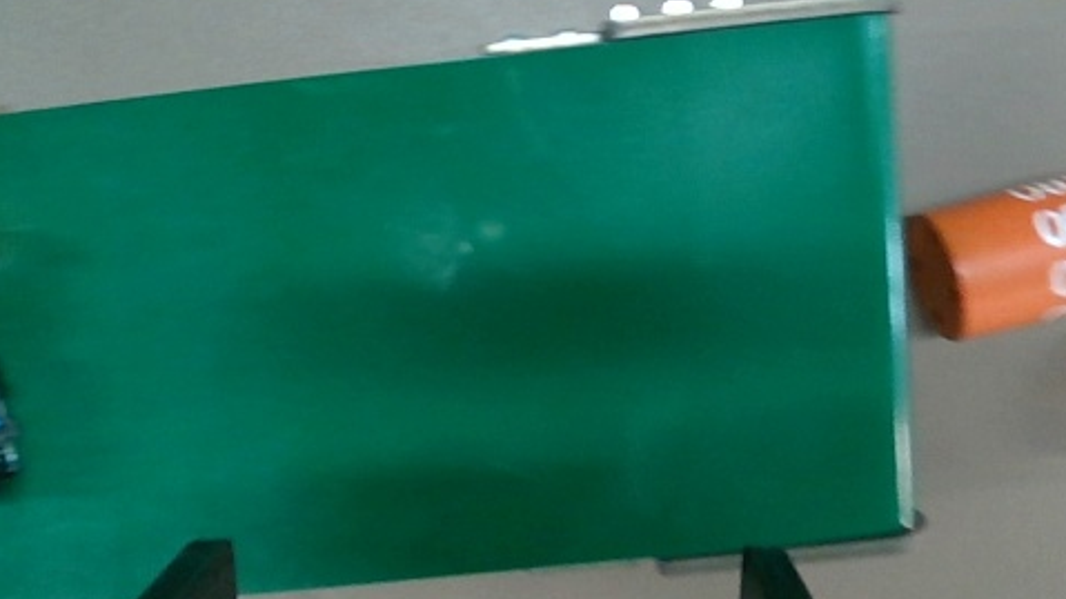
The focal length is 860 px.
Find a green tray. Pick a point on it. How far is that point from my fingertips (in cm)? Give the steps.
Where the fingertips would meet: pixel (496, 569), depth: about 16.4 cm
Green tray: pixel (559, 306), depth: about 24.1 cm
Forward = object depth - fingertip depth = 24.1 - 16.4 = 7.7 cm
Right of the fingertips: about 1.3 cm
Down from the fingertips: about -4.6 cm
Total distance = sqrt(forward^2 + right^2 + down^2) = sqrt(7.7^2 + 1.3^2 + (-4.6)^2) = 9.1 cm
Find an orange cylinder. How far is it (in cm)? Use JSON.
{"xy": [1044, 250], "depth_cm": 26.7}
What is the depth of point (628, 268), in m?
0.239
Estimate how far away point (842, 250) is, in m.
0.240
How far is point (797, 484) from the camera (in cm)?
24.8
